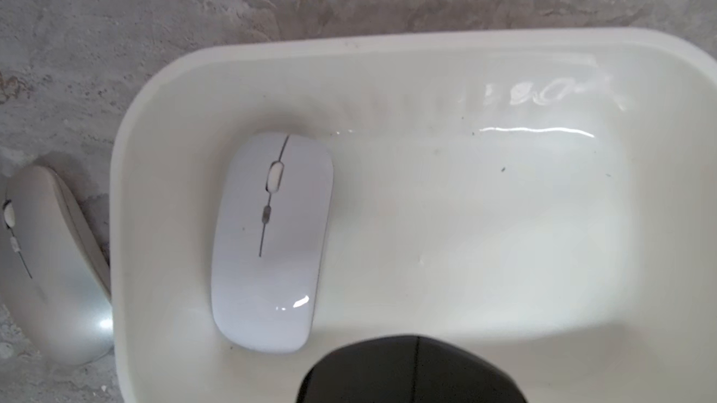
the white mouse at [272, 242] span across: 55 mm
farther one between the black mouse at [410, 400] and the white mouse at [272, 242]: The white mouse
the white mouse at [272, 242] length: 107 mm
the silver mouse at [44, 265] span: 104 mm
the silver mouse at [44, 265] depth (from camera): 197 mm
